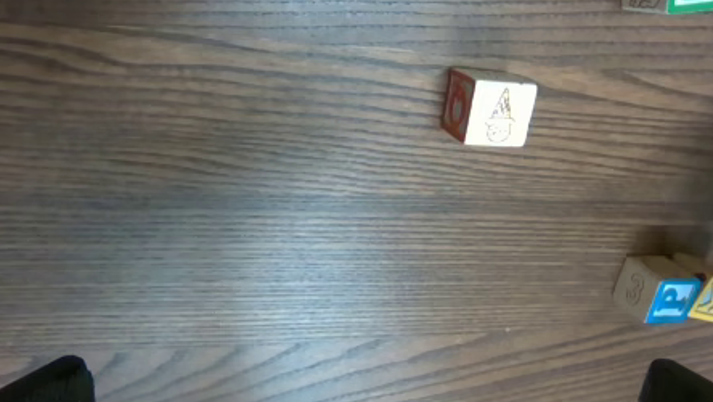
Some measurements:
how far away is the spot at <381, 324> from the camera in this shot The spot at <381, 324> has a depth from the camera of 11.9 in.
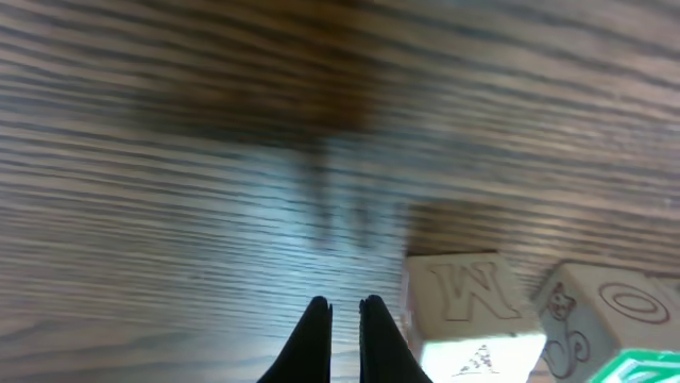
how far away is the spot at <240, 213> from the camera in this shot The spot at <240, 213> has a depth from the camera of 3.9 in.
